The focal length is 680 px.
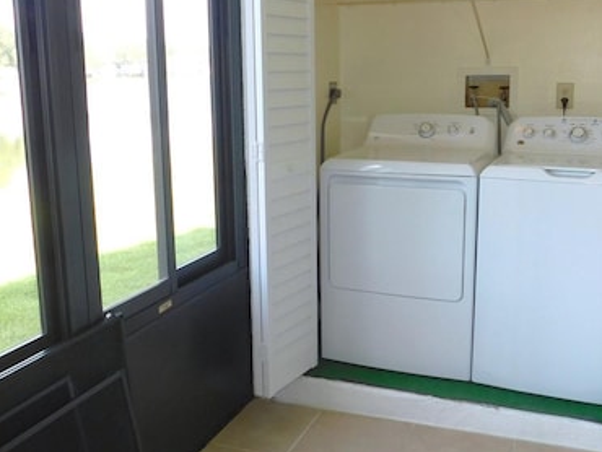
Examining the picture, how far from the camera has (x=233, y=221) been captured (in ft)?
8.67

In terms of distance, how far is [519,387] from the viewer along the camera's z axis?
110 inches

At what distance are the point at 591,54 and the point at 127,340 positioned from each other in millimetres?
2529

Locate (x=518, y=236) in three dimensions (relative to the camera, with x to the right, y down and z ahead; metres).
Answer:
(0.85, 0.04, 2.66)

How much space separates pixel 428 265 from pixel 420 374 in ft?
1.58

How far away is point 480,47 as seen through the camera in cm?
345

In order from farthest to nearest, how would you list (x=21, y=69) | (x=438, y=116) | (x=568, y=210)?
(x=438, y=116)
(x=568, y=210)
(x=21, y=69)

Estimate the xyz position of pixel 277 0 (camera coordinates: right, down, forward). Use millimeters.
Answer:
(-85, -820, 2450)

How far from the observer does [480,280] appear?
278cm

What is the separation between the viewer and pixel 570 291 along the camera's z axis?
2626mm

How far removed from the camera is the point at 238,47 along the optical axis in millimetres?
2529

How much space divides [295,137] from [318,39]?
986 millimetres

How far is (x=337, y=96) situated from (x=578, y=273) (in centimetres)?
161

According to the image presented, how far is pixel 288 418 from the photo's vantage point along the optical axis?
280 centimetres

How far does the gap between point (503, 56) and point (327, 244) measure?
138 centimetres

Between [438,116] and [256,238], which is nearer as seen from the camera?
[256,238]

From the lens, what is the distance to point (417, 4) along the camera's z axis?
11.5 ft

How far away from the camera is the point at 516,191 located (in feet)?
8.65

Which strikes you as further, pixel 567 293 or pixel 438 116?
pixel 438 116

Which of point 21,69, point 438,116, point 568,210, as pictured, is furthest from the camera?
point 438,116

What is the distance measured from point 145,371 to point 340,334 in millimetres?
1081

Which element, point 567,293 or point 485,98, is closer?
point 567,293

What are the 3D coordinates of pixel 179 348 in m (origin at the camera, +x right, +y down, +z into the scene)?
(-0.41, 0.42, 2.37)
